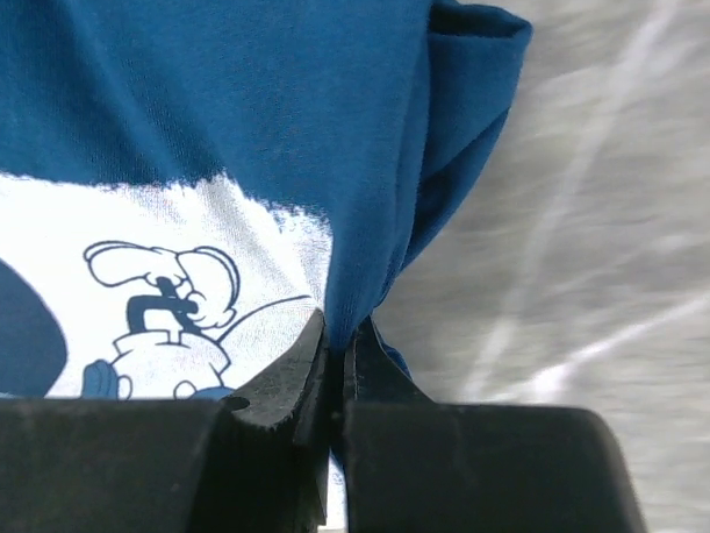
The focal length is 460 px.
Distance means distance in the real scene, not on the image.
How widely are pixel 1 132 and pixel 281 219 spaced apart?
92mm

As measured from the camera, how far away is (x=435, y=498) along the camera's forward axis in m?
0.03

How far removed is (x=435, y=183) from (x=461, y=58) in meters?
0.04

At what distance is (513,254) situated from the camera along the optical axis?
159 millimetres

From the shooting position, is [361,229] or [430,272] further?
[430,272]

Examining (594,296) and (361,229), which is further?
(594,296)

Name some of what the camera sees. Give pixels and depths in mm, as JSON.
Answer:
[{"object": "blue t-shirt", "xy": [210, 101], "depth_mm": 139}]

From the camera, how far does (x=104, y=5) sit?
132 millimetres

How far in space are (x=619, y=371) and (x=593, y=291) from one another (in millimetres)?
38

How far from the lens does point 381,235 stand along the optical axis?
132 millimetres

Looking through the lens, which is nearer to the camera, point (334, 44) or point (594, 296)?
point (334, 44)

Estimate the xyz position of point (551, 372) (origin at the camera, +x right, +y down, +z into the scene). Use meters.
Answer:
(0.076, 0.041, 0.176)

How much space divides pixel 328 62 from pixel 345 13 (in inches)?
0.54

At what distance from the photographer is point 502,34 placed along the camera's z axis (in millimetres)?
129

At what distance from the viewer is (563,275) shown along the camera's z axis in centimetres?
16.0

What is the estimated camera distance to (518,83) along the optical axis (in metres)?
0.14

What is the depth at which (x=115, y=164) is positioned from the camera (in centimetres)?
14.8

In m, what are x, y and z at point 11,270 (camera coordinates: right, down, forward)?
(-0.121, 0.001, 0.160)
